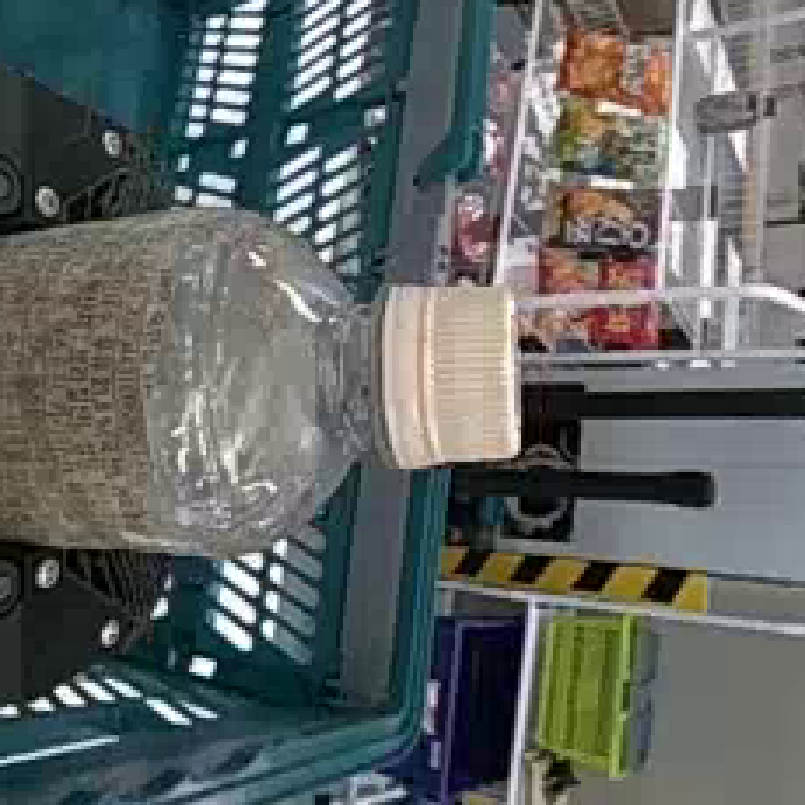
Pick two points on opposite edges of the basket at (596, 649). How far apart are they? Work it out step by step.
Real size ≈ 24.9 cm
Edge pixels: (543, 691), (648, 700)
Apparent size = √((648 - 543)² + (700 - 691)²) = 105 px
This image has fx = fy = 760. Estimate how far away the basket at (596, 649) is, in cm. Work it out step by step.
Distance from the camera = focal length · real size / apparent size = 760 · 24.9 / 105 = 180.2 cm
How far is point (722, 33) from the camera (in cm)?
148.7
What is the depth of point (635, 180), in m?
1.48
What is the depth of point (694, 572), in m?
1.96
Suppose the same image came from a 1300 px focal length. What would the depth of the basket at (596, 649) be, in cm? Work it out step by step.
Distance from the camera = focal length · real size / apparent size = 1300 · 24.9 / 105 = 308.3 cm
